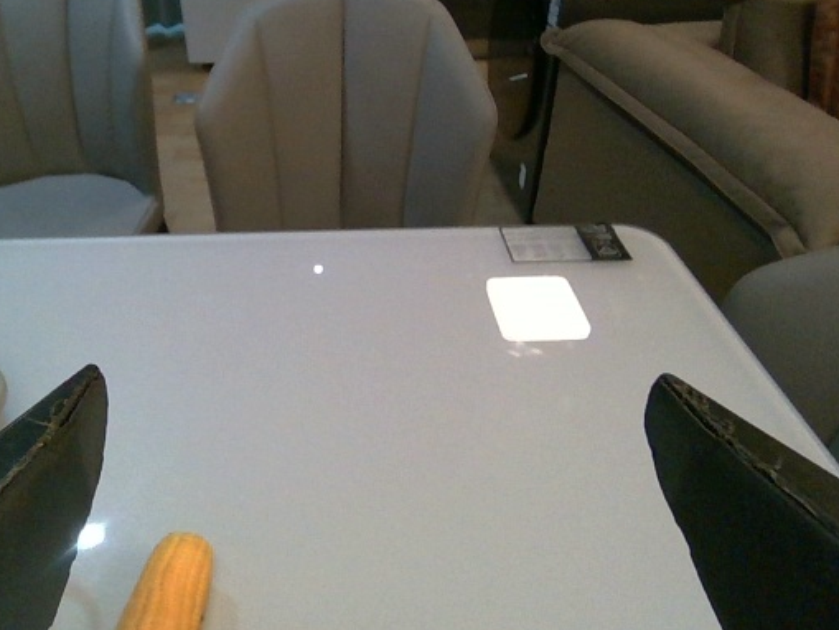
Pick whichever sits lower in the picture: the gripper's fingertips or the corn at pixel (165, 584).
The corn at pixel (165, 584) is lower in the picture.
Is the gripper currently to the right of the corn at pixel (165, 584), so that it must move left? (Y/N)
Y
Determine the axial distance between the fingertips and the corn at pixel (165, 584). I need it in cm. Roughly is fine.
The gripper's remaining advance to be level with the corn at pixel (165, 584) is 16 centimeters.
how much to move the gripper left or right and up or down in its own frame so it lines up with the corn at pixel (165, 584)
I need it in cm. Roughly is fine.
Aligning the claw with the corn at pixel (165, 584) in the tool frame takes 10 centimeters left and 29 centimeters down.
